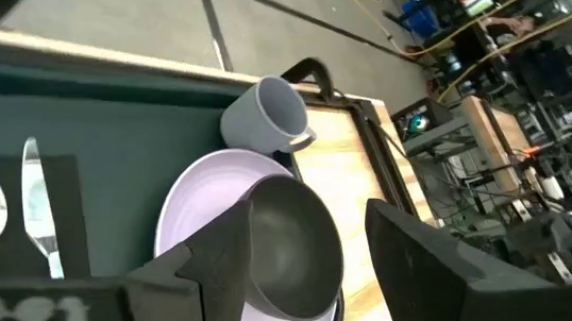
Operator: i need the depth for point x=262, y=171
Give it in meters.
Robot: 0.444m
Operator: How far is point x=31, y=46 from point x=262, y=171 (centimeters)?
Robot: 27.2cm
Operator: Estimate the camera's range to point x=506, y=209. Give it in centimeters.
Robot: 46.3cm
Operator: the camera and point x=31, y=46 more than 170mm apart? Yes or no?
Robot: yes
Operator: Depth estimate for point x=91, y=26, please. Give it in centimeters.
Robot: 125.4cm
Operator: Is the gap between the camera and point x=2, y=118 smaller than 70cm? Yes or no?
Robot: yes
